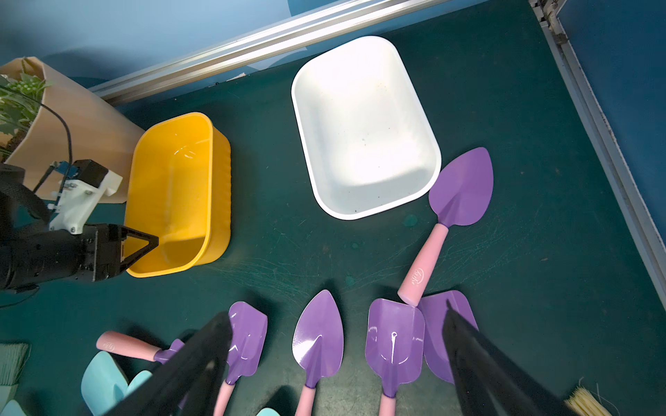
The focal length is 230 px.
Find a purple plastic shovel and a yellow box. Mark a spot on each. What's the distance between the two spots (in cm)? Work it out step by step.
Purple plastic shovel: pixel (461, 191), depth ≈ 31.7 cm
Yellow box: pixel (179, 194), depth ≈ 44.1 cm
Gap in the image plane ≈ 46.5 cm
Depth gap = 44.1 − 31.7 = 12.4 cm
Distance = √(gap in the image plane² + depth gap²) = √(46.5² + 12.4²) = 48.1 cm
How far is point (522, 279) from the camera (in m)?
0.28
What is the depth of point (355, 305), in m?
0.32
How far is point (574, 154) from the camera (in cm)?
30.1
